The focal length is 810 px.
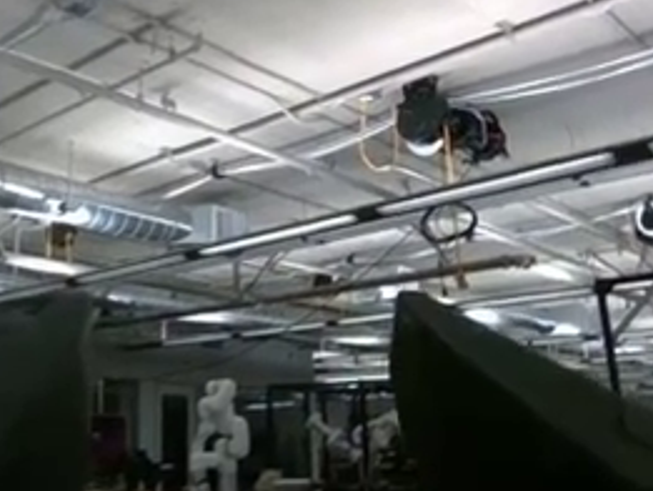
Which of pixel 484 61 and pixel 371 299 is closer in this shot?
pixel 484 61

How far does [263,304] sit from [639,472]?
5116mm

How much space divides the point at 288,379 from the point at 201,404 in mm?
1501

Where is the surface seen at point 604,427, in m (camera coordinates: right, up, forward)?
(0.023, -0.015, 0.075)

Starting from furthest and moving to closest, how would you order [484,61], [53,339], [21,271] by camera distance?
[21,271] > [484,61] > [53,339]

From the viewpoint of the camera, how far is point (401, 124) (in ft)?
12.50

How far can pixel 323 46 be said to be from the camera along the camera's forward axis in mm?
3289

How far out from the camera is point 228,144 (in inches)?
161.48

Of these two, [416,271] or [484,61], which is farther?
[416,271]

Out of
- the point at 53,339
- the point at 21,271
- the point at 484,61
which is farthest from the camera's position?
the point at 21,271

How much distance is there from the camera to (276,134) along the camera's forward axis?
13.191 feet

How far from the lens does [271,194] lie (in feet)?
15.80

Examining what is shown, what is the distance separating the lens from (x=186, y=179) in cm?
455.7

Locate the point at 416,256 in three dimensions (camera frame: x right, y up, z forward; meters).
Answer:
(0.542, -0.065, 5.407)

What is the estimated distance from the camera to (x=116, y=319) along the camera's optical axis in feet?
15.79

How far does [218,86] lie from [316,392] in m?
2.37

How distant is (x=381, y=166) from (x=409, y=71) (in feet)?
3.10

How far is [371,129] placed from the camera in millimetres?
4001

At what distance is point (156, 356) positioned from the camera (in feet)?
16.02

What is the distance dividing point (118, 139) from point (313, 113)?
1.00 meters

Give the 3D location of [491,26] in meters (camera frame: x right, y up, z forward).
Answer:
(0.612, 0.840, 3.220)

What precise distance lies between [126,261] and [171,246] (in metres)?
0.30

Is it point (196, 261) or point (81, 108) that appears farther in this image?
point (196, 261)
